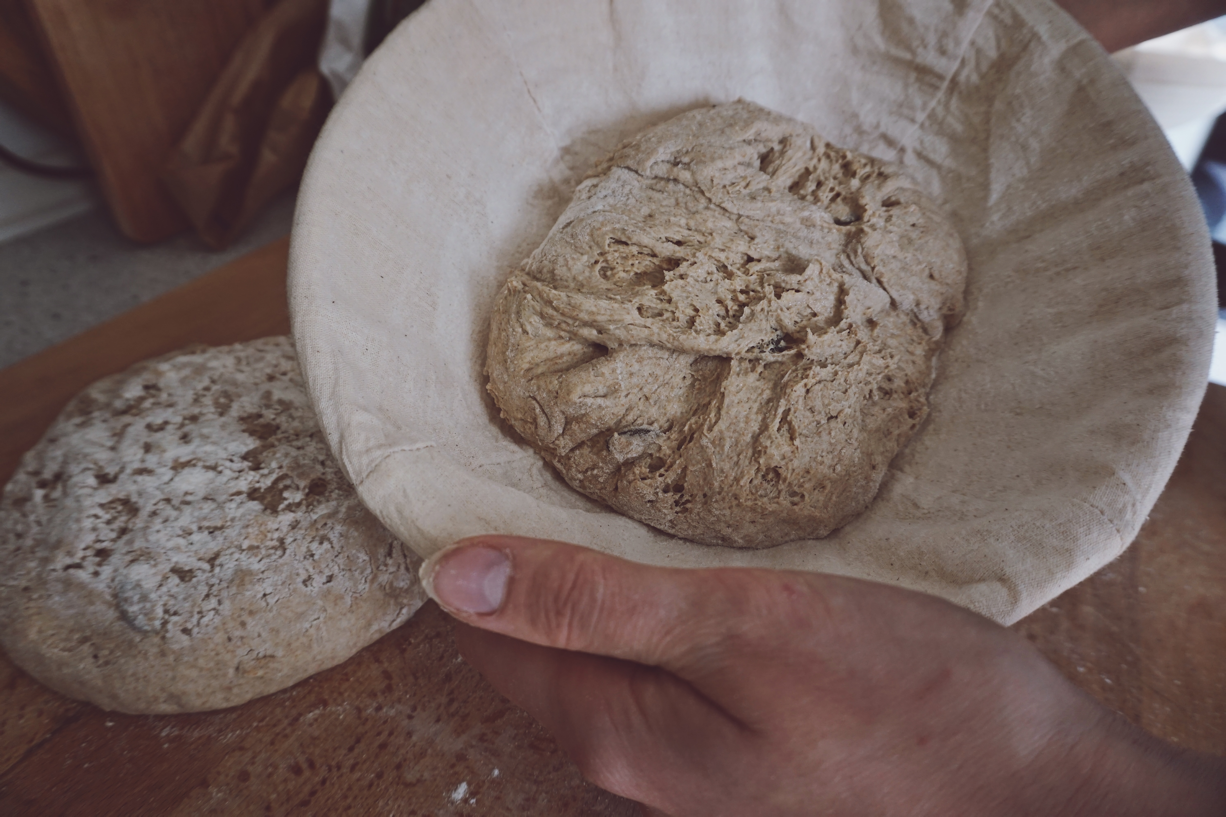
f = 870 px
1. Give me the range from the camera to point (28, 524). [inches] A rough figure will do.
12 in
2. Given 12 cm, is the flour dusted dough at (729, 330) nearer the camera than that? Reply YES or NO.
NO
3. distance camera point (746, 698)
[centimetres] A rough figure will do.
19 cm
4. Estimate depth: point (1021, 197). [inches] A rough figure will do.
13 in
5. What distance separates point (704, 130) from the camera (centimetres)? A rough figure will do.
32 cm
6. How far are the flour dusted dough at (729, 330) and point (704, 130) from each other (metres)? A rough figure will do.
0.09 m
